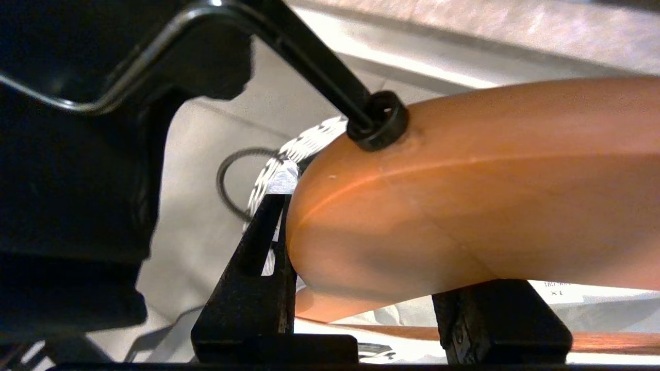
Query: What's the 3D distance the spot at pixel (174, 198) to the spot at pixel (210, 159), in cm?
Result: 16.0 centimetres
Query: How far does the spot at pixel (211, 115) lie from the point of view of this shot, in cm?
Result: 100.0 centimetres
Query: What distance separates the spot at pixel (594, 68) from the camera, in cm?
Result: 49.5 centimetres
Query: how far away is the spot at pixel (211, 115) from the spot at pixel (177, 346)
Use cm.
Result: 64.0 centimetres
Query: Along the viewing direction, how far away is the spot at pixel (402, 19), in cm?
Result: 59.5 centimetres
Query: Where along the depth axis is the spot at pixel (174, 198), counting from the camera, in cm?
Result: 98.2 centimetres
